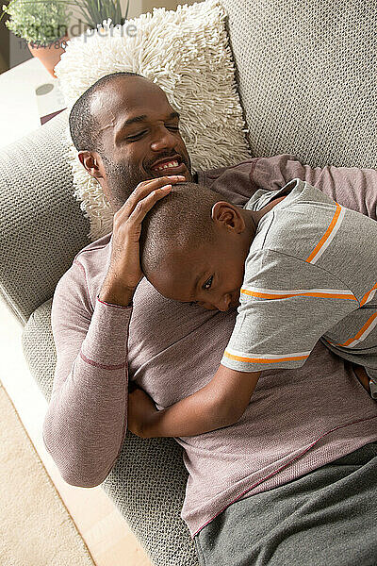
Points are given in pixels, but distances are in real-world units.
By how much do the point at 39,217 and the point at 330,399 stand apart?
75cm

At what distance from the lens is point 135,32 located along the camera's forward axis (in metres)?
1.33

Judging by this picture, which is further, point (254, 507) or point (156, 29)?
point (156, 29)

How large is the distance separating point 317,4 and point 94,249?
2.26ft

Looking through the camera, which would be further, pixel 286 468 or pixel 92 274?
pixel 92 274

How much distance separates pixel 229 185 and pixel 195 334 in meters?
0.36

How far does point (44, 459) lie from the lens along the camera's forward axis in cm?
170

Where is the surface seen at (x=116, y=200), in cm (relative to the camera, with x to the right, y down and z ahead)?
(-15, -18, 123)

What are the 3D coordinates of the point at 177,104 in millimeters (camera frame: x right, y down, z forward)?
(-25, -409, 1323)

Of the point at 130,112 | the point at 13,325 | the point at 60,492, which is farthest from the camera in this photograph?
the point at 13,325

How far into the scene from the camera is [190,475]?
1052 mm

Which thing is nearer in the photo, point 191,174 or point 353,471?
point 353,471

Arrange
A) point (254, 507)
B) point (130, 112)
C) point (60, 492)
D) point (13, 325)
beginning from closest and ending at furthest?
1. point (254, 507)
2. point (130, 112)
3. point (60, 492)
4. point (13, 325)

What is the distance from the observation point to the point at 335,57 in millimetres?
1172

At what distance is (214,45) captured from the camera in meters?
1.33

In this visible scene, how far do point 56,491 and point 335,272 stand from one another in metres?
1.13

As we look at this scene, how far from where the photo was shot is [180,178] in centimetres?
102

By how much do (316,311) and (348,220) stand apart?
0.16m

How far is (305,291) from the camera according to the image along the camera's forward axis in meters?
0.87

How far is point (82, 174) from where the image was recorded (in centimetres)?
133

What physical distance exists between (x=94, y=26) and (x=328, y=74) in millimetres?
1033

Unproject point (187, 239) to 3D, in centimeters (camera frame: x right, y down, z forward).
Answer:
(0, -7, 90)

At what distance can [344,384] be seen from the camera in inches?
40.7
